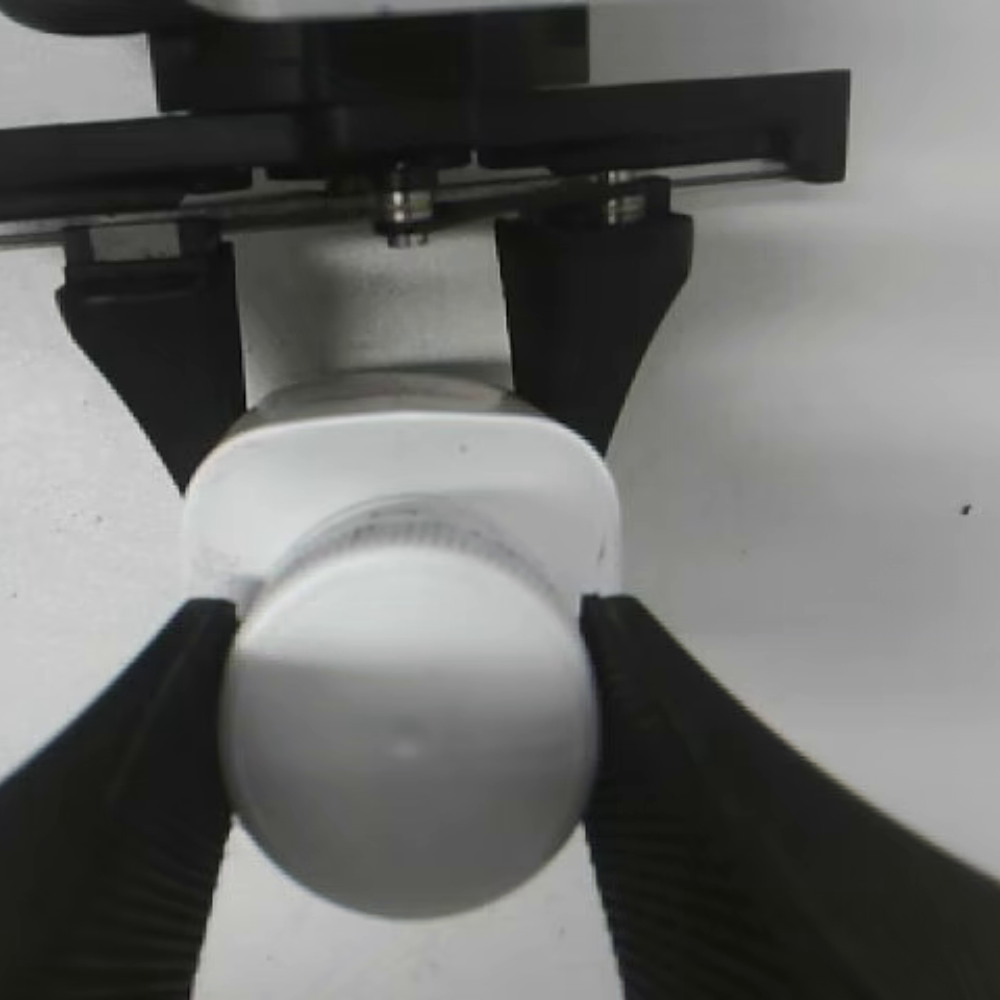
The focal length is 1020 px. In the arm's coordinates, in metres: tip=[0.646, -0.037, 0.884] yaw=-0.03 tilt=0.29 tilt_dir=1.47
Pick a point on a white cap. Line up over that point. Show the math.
White cap: at (407, 748)
Where the gripper would land: (411, 675)
Offset right in the picture ≈ -0.002 m
Offset up in the picture ≈ 0.002 m
Picture right, in the arm's axes = (cos(yaw), sin(yaw)) = (cos(-0.03), sin(-0.03)) = (1.000, -0.030)
Picture up, in the arm's axes = (-sin(yaw), cos(yaw)) = (0.030, 1.000)
Move = offset right × picture right + offset up × picture up = -0.002 × (1.000, -0.030) + 0.002 × (0.030, 1.000) = (-0.002, 0.002) m
Goal = tip + move = (0.646, -0.037) + (-0.002, 0.002) = (0.644, -0.035) m
Length of the move = √((-0.002)² + 0.002²) = 0.003 m
Lined up to begin with (within 0.02 m)? 0.003 < 0.02, so yes
